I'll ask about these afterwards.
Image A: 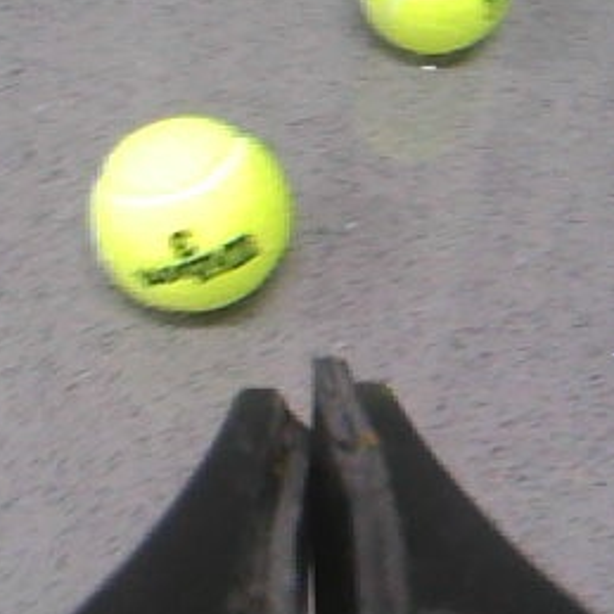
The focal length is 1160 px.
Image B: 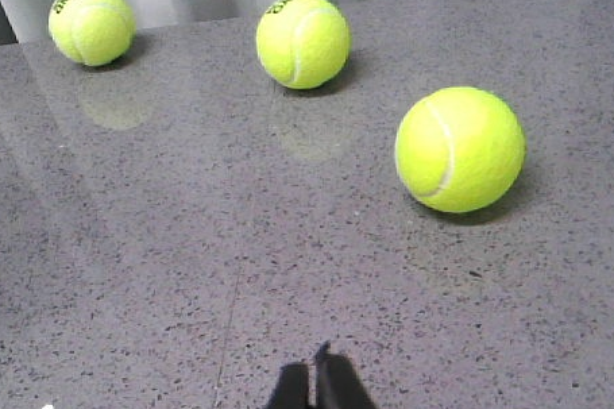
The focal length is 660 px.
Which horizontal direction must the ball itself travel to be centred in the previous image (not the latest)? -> right
